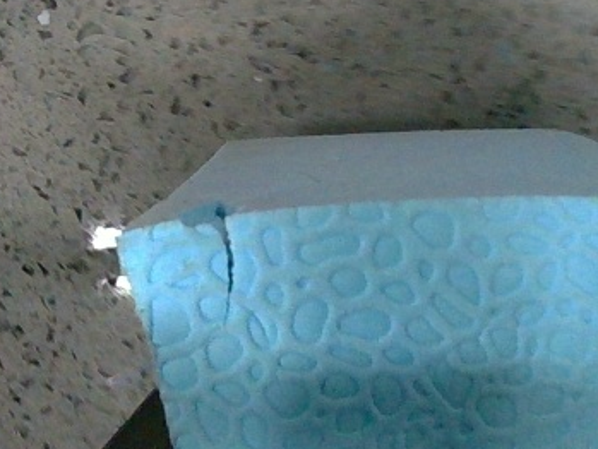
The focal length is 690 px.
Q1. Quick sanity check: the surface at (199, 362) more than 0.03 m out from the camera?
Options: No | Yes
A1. Yes

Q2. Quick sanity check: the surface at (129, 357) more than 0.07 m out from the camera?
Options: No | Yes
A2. Yes

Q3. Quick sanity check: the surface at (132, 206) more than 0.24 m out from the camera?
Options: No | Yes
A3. No

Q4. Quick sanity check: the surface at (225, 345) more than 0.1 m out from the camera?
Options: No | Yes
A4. No

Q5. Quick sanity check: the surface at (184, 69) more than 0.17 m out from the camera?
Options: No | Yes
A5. No

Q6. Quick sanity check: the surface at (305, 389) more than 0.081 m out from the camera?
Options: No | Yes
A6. No

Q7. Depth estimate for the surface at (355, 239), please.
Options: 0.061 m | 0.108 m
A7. 0.061 m

